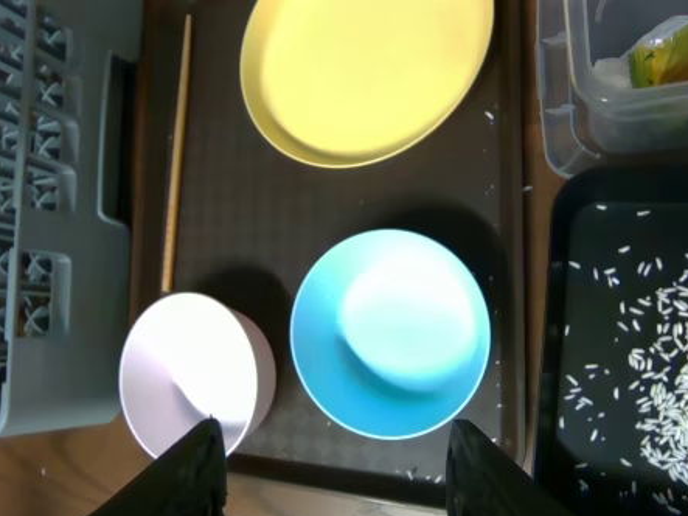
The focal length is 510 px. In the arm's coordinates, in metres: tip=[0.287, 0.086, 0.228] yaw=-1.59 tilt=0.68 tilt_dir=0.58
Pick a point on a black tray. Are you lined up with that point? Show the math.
Black tray: pixel (681, 230)
Where the gripper would land if it went straight down: (491, 378)
Error right in the picture ≈ 0.103 m
Error up in the picture ≈ 0.083 m
Picture right, in the arm's axes = (cos(yaw), sin(yaw)) = (cos(-1.59), sin(-1.59)) = (-0.019, -1.000)
Picture up, in the arm's axes = (-sin(yaw), cos(yaw)) = (1.000, -0.019)
Move = error right × picture right + error up × picture up = 0.103 × (-0.019, -1.000) + 0.083 × (1.000, -0.019) = (0.081, -0.105) m
Target = tip + move = (0.287, 0.086) + (0.081, -0.105) = (0.368, -0.019) m
Distance to move = √(0.081² + (-0.105)²) = 0.133 m
Lined up (within 0.02 m)? 0.133 ≥ 0.02, so no
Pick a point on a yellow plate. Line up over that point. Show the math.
Yellow plate: pixel (359, 67)
Where the gripper would land if it went straight down: (491, 378)
Error right in the picture ≈ -0.082 m
Error up in the picture ≈ 0.217 m
Picture right, in the arm's axes = (cos(yaw), sin(yaw)) = (cos(-1.59), sin(-1.59)) = (-0.019, -1.000)
Picture up, in the arm's axes = (-sin(yaw), cos(yaw)) = (1.000, -0.019)
Move = error right × picture right + error up × picture up = -0.082 × (-0.019, -1.000) + 0.217 × (1.000, -0.019) = (0.219, 0.078) m
Target = tip + move = (0.287, 0.086) + (0.219, 0.078) = (0.506, 0.164) m
Distance to move = √(0.219² + 0.078²) = 0.232 m
Lined up before the move (within 0.02 m)? 0.232 ≥ 0.02, so no
